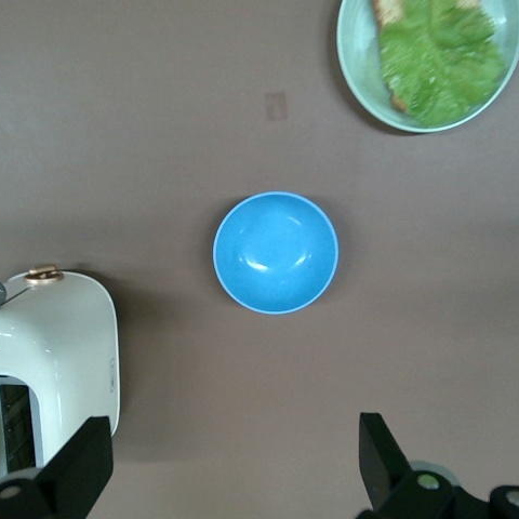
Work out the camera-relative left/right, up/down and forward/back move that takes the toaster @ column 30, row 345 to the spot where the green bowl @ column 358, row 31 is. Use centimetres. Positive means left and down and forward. [-30, -32, 9]
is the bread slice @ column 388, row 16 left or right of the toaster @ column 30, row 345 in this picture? right
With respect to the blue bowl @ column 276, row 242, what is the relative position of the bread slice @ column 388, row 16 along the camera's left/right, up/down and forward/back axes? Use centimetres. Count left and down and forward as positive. [-11, -23, -6]
